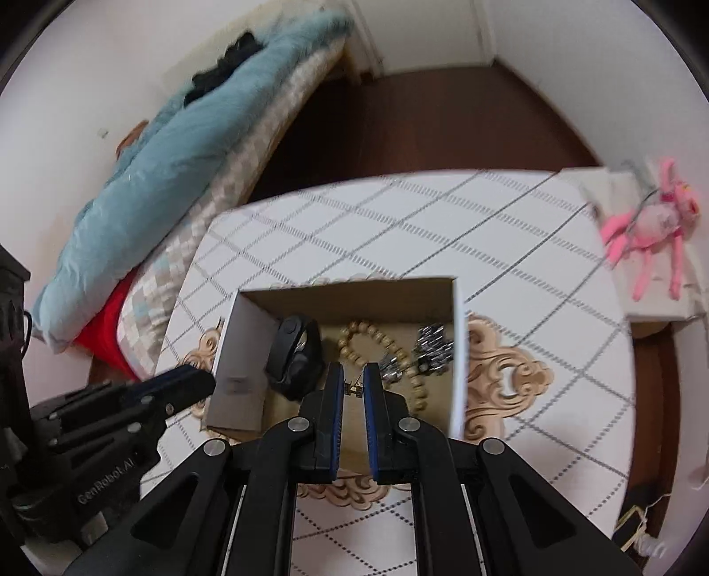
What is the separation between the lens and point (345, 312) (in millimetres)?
221

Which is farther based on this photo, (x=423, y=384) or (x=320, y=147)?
(x=320, y=147)

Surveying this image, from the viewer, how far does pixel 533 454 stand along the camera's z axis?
147mm

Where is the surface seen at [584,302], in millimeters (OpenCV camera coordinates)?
(204, 2, 176)

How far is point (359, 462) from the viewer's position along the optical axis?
0.621 ft

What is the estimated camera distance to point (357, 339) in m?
0.234

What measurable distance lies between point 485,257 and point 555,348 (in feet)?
0.343

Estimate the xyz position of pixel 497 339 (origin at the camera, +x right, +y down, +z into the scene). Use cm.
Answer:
(11.6, 3.1, 19.6)

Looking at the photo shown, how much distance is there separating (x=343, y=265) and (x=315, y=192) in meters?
0.138

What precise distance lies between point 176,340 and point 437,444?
0.374 meters

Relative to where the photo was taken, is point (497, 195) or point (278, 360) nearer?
point (278, 360)

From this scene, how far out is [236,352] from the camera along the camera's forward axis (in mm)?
209

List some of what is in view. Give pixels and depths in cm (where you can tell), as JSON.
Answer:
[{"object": "bead bracelet", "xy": [379, 338]}, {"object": "small gold earring", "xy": [354, 389]}, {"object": "pink plush toy", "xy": [652, 231]}, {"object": "box", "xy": [458, 354], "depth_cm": 13.7}, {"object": "blue quilt", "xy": [168, 168], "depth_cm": 37.3}, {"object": "wristband", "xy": [294, 354], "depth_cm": 20.1}]

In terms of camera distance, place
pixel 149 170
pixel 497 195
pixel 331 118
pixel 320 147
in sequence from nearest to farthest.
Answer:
pixel 497 195, pixel 149 170, pixel 320 147, pixel 331 118

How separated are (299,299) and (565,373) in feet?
0.733

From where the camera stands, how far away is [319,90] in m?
1.669

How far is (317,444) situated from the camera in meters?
0.073

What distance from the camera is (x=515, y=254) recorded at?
8.64 inches
